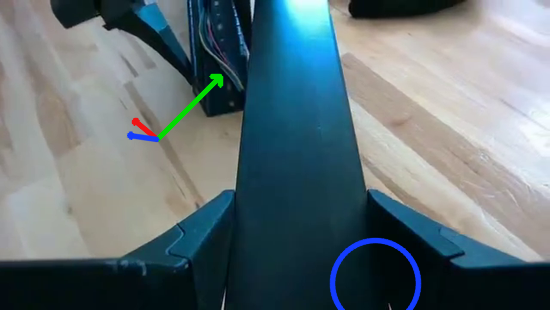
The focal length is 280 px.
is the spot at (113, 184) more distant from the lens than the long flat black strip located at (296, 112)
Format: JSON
{"value": true}

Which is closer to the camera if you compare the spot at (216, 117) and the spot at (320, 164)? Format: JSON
{"value": "spot at (320, 164)"}

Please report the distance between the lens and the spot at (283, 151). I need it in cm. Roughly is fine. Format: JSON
{"value_cm": 11}

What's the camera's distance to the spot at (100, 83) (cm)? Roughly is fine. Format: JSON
{"value_cm": 31}

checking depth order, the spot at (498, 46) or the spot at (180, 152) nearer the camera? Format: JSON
{"value": "spot at (180, 152)"}

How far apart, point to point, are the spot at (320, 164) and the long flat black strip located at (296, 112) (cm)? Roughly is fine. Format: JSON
{"value_cm": 3}

